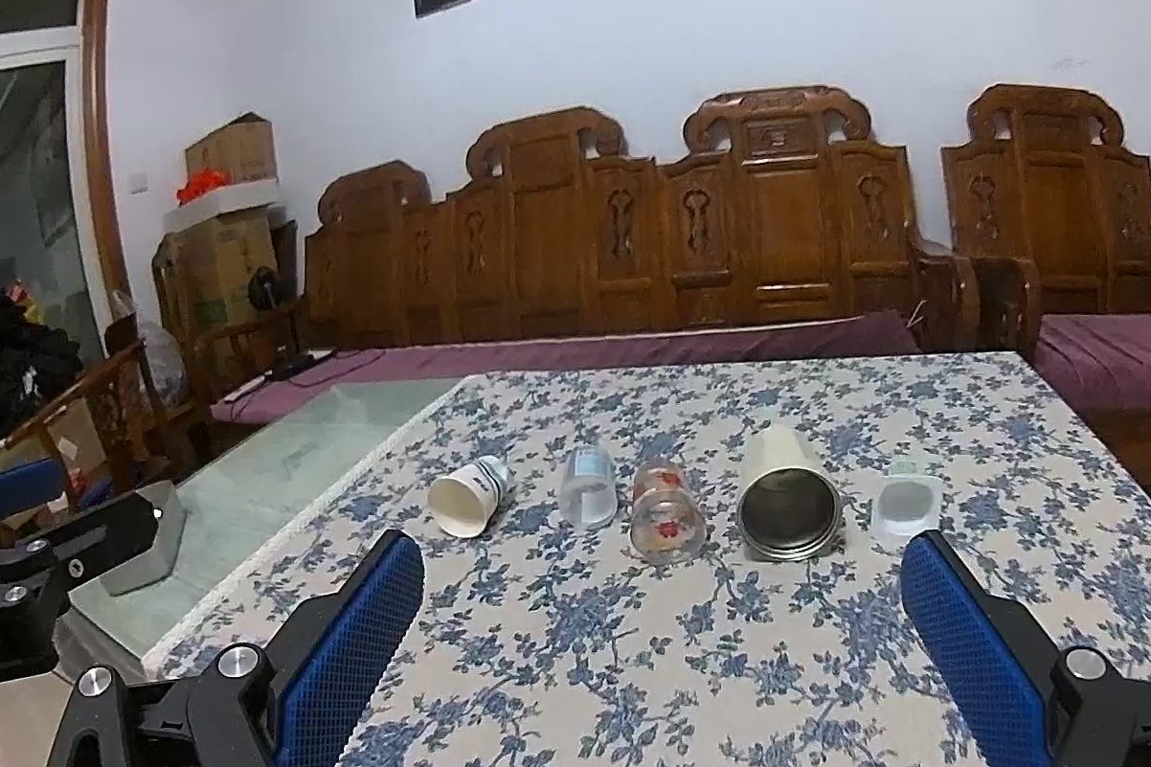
Query: For the white paper cup near (466, 500), is its width over 4 cm?
Result: Yes
Query: Which is the closer of the two, the counter near (857, 687) or the small frosted white cup near (905, 502)?
Result: The counter
Query: need distance the white paper cup near (466, 500) to the counter near (857, 687)
Result: 41.2 cm
Query: Compute the depth of the white paper cup near (466, 500) in camera coordinates.
Result: 57.3 cm
